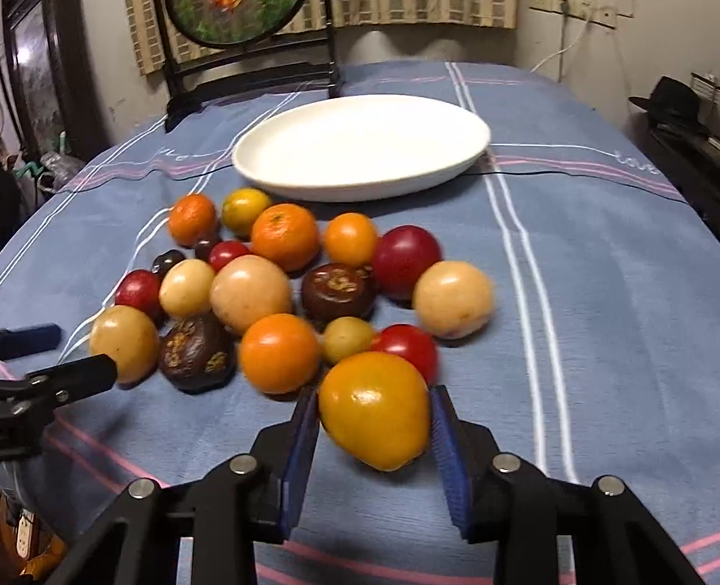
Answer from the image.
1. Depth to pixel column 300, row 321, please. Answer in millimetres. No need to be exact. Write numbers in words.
one hundred sixty-seven millimetres
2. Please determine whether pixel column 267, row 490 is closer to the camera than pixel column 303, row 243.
yes
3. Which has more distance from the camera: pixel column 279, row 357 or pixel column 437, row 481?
pixel column 279, row 357
